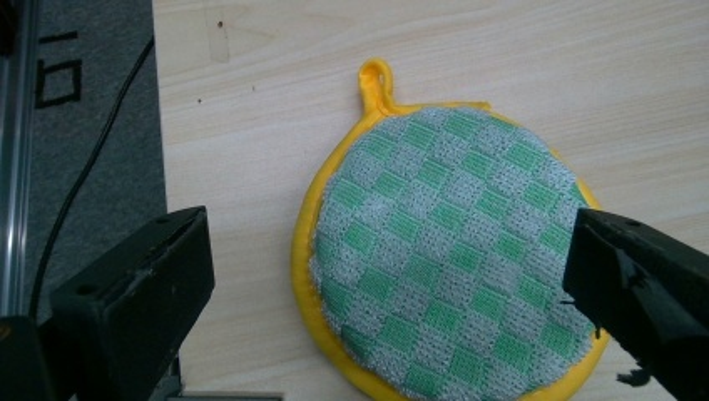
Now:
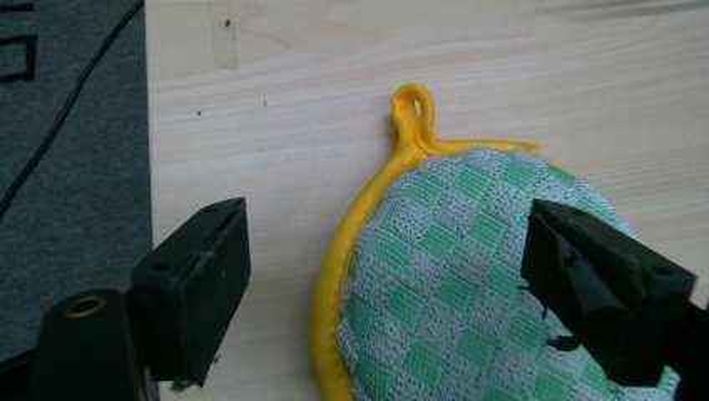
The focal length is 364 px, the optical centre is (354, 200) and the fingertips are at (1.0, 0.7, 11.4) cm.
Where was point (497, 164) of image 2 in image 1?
[441, 118]
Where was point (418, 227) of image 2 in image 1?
[370, 173]
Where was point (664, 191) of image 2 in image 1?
[622, 138]
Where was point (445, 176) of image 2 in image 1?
[395, 131]
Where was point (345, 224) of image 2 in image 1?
[315, 179]
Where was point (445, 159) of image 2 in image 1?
[395, 118]
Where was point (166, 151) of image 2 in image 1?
[174, 134]
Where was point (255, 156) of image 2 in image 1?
[245, 132]
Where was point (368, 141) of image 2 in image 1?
[341, 112]
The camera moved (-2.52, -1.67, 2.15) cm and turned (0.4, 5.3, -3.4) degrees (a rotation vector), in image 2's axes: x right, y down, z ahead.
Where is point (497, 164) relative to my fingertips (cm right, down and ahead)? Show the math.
Same point in image 1: (441, 118)
Lens distortion: small
Corrected for the turn = (441, 118) rotated by (-0.4, -5.3, 3.4) degrees = (411, 126)
Parallax in x = 411 - 497 = -86 px
Pixels from centre = 411 - 354 = 57 px
Depth = (focal length * move right - pixels from centre * move ahead) / parallax = (364 * (-2.52) - 57 * 2.15) / (-86) = (-917.28 - 122.55) / (-86) = -1039.83 / (-86) = 12.1 cm
Right of the camera = (x - centre x) * depth / focal length = (497 - 354) * 12.1 / 364 = 4.8 cm
Down from the camera = (y - centre y) * depth / focal length = (164 - 200) * 12.1 / 364 = -1.2 cm
From the fingertips = (right, down, depth) - fingertips = (4.8, -1.2, 12.1) - (1.0, 0.7, 11.4) = (3.8, -1.9, 0.7) cm
Would the fingertips close on that exact spot? maybe
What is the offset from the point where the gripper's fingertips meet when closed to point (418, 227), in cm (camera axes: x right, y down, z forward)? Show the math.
Same point in image 1: (370, 173)
Lens distortion: small
Corrected for the turn = (370, 173) rotated by (-0.4, -5.3, 3.4) degrees = (338, 176)
Parallax in x = 338 - 418 = -80 px
Pixels from centre = 338 - 354 = -16 px
Depth = (focal length * move right - pixels from centre * move ahead) / parallax = (364 * (-2.52) - (-16) * 2.15) / (-80) = (-917.28 - (-34.4)) / (-80) = -882.88 / (-80) = 11.0 cm
Right of the camera = (x - centre x) * depth / focal length = (418 - 354) * 11.0 / 364 = 1.9 cm
Down from the camera = (y - centre y) * depth / focal length = (227 - 200) * 11.0 / 364 = 0.8 cm
From the fingertips = (right, down, depth) - fingertips = (1.9, 0.8, 11.0) - (1.0, 0.7, 11.4) = (0.9, 0.1, -0.4) cm
Would the fingertips close on that exact spot? yes
